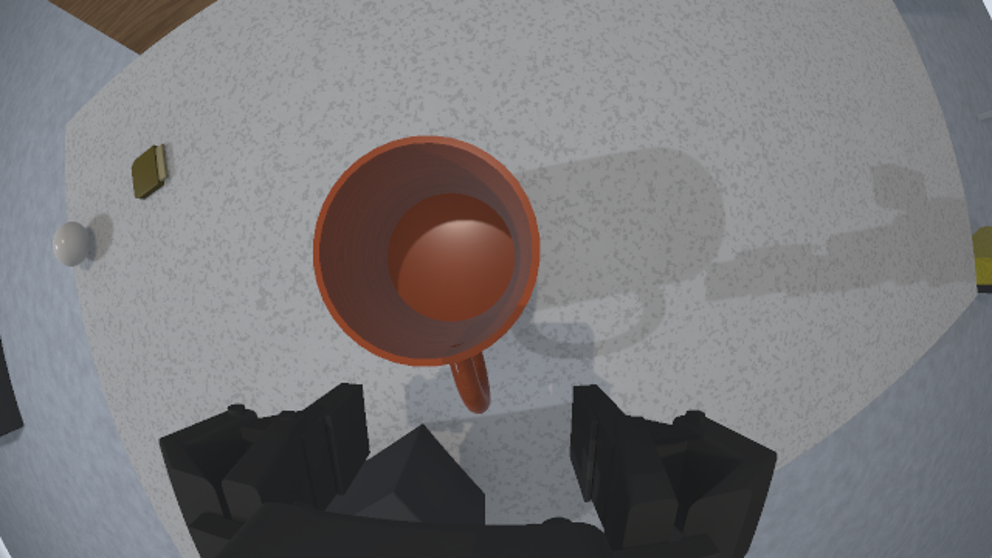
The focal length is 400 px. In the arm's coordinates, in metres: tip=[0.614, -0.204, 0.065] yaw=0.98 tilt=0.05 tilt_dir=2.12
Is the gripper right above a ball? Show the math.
Ball: pixel (72, 244)
Going straight down, the gripper lands at: (473, 377)
Gap right in the picture: about -0.373 m
Gap up in the picture: about 0.075 m
Picture right, in the arm's axes = (cos(yaw), sin(yaw)) = (cos(0.98), sin(0.98)) = (0.557, 0.830)
Picture up, in the arm's axes = (-sin(yaw), cos(yaw)) = (-0.830, 0.557)
Move = gap right * picture right + gap up * picture up = -0.373 * (0.557, 0.830) + 0.075 * (-0.830, 0.557) = (-0.270, -0.268) m
Target = tip + move = (0.614, -0.204) + (-0.270, -0.268) = (0.344, -0.472) m
Distance to move = sqrt((-0.270)^2 + (-0.268)^2) = 0.380 m
Lined up (within 0.02 m)? 0.380 >= 0.02, so no
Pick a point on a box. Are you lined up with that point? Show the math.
Box: pixel (413, 485)
Going straight down, the gripper lands at: (473, 377)
Gap right in the picture: about -0.035 m
Gap up in the picture: about -0.067 m
Picture right, in the arm's axes = (cos(yaw), sin(yaw)) = (cos(0.98), sin(0.98)) = (0.557, 0.830)
Picture up, in the arm's axes = (-sin(yaw), cos(yaw)) = (-0.830, 0.557)
Move = gap right * picture right + gap up * picture up = -0.035 * (0.557, 0.830) + (-0.067) * (-0.830, 0.557) = (0.036, -0.066) m
Target = tip + move = (0.614, -0.204) + (0.036, -0.066) = (0.650, -0.270) m
Distance to move = sqrt(0.036^2 + (-0.066)^2) = 0.075 m
Lined up (within 0.02 m)? 0.075 >= 0.02, so no
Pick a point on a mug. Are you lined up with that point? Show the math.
Mug: pixel (428, 256)
Going straight down, the gripper lands at: (473, 377)
Gap right in the picture: about -0.032 m
Gap up in the picture: about 0.053 m
Picture right, in the arm's axes = (cos(yaw), sin(yaw)) = (cos(0.98), sin(0.98)) = (0.557, 0.830)
Picture up, in the arm's axes = (-sin(yaw), cos(yaw)) = (-0.830, 0.557)
Move = gap right * picture right + gap up * picture up = -0.032 * (0.557, 0.830) + 0.053 * (-0.830, 0.557) = (-0.062, 0.003) m
Target = tip + move = (0.614, -0.204) + (-0.062, 0.003) = (0.552, -0.201) m
Distance to move = sqrt((-0.062)^2 + 0.003^2) = 0.062 m
Lined up (within 0.02 m)? 0.062 >= 0.02, so no
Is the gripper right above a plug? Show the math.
Plug: pixel (149, 171)
Going straight down, the gripper lands at: (473, 377)
Gap right in the picture: about -0.277 m
Gap up in the picture: about 0.132 m
Picture right, in the arm's axes = (cos(yaw), sin(yaw)) = (cos(0.98), sin(0.98)) = (0.557, 0.830)
Picture up, in the arm's axes = (-sin(yaw), cos(yaw)) = (-0.830, 0.557)
Move = gap right * picture right + gap up * picture up = -0.277 * (0.557, 0.830) + 0.132 * (-0.830, 0.557) = (-0.264, -0.156) m
Target = tip + move = (0.614, -0.204) + (-0.264, -0.156) = (0.350, -0.360) m
Distance to move = sqrt((-0.264)^2 + (-0.156)^2) = 0.307 m
Lined up (within 0.02 m)? 0.307 >= 0.02, so no
